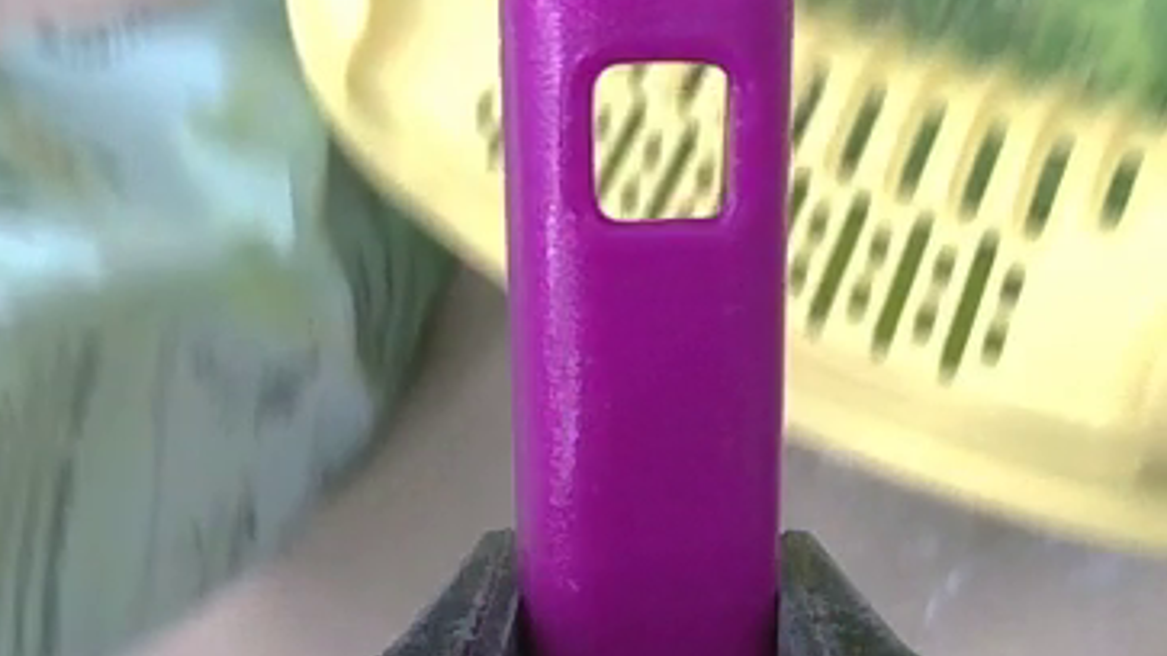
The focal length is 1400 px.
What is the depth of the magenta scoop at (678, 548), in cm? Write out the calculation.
Real size ≈ 2.1 cm
Endpoints: (517, 548), (774, 548)
Size in pixels = 774 - 517 = 257 px
Distance from the camera = focal length × real size / size in pixels = 1400 × 2.1 / 257 = 11.4 cm
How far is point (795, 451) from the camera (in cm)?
36.6
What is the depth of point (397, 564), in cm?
42.7
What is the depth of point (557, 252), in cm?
10.4
